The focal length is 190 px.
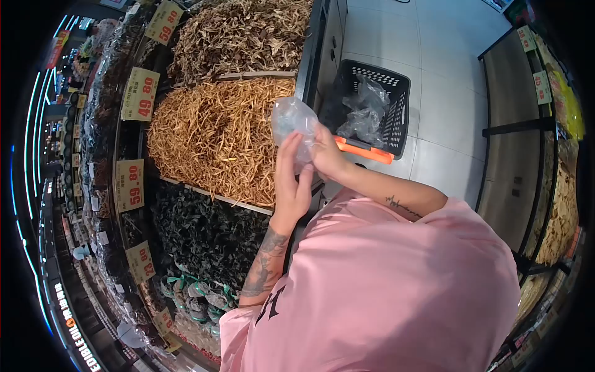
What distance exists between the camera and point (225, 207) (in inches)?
25.55

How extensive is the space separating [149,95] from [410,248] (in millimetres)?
923

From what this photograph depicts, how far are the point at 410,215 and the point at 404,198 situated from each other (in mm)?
38

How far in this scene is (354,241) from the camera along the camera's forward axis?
0.828ft

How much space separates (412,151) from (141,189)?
1698 mm

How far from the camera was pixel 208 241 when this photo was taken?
567mm

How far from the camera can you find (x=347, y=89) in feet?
3.73

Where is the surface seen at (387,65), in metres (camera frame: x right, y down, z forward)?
(0.679, -0.943, 1.193)

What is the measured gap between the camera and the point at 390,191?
31.9cm

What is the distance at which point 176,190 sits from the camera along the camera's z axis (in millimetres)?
661

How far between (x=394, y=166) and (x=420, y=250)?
1.29m

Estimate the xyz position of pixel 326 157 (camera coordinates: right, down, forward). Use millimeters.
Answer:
(41, -43, 313)

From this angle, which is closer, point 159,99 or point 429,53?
point 159,99

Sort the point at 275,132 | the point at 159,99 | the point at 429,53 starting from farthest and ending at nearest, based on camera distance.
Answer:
the point at 429,53
the point at 159,99
the point at 275,132

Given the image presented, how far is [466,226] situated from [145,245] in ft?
3.69

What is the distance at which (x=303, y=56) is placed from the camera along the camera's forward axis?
20.17 inches

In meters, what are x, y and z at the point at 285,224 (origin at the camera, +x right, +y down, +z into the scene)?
(-0.030, 0.076, 0.338)

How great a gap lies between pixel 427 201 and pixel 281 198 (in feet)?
0.89

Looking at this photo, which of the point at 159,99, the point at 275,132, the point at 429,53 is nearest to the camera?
the point at 275,132

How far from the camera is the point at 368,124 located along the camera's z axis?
1114 millimetres

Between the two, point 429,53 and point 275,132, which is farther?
point 429,53

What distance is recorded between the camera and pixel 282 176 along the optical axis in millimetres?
312
